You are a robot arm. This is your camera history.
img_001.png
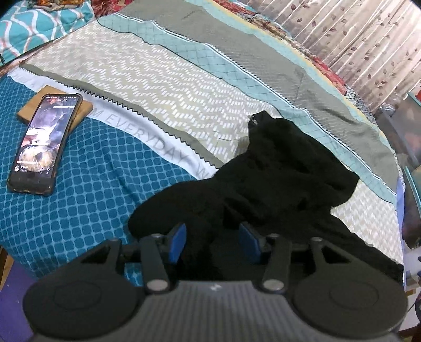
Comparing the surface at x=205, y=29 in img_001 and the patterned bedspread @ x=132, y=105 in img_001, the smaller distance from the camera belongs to the patterned bedspread @ x=132, y=105 in img_001.
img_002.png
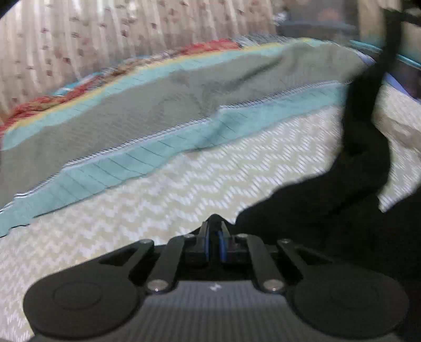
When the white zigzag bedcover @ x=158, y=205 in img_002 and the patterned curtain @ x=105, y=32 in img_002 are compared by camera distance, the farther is the patterned curtain.
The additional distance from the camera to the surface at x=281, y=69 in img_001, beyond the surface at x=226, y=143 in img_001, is 22.5 cm.
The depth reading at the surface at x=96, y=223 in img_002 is 24.6 cm.
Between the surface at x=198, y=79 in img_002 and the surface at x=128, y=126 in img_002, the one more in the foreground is the surface at x=128, y=126 in img_002.
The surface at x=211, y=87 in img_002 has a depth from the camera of 43.0 cm.
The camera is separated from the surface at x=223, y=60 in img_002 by 50.2 cm.
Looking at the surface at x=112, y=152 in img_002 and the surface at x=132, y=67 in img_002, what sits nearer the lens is the surface at x=112, y=152 in img_002.
